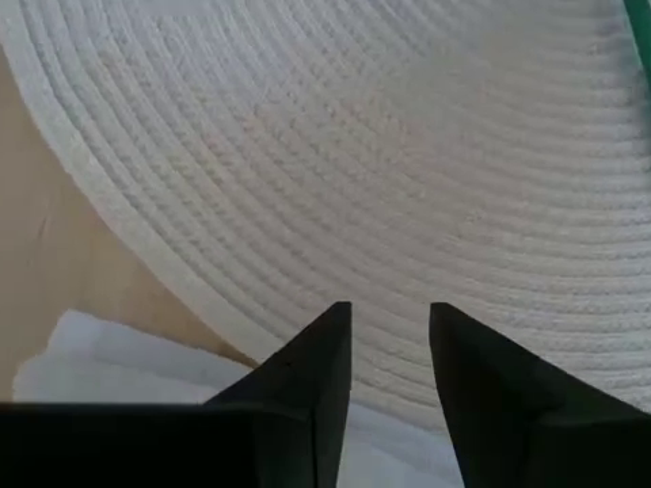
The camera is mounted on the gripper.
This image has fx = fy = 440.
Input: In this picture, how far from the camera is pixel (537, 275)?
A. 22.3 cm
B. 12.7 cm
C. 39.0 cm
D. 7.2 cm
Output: B
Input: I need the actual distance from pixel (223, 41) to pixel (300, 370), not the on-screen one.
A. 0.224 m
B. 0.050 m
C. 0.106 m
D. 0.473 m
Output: C
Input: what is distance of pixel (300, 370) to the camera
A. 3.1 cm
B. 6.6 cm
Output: B
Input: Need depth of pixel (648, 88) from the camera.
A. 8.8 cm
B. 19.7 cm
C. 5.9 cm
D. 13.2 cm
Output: D
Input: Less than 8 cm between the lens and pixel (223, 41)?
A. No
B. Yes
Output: A
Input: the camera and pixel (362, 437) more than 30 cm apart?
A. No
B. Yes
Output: A
